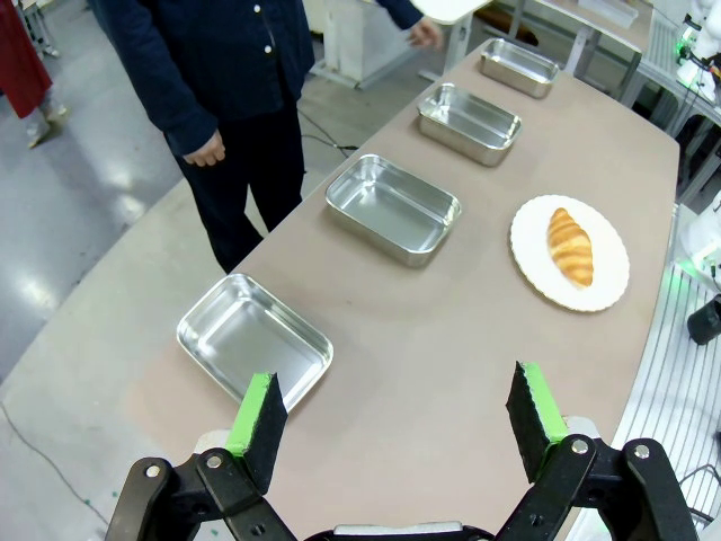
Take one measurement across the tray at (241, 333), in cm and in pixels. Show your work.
True span ≈ 12.9 cm
Edge pixels: (220, 383), (287, 306)
Span in the image = √((287 − 220)² + (383 − 306)²) = 102 px
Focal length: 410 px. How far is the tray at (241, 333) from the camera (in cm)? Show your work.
Depth = focal length × true span / span in the image = 410 × 12.9 / 102 = 51.9 cm
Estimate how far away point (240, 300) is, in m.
0.537
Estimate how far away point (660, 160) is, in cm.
76.4
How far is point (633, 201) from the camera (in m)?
0.688
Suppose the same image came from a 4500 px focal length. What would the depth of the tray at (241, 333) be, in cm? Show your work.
Depth = focal length × true span / span in the image = 4500 × 12.9 / 102 = 569.1 cm
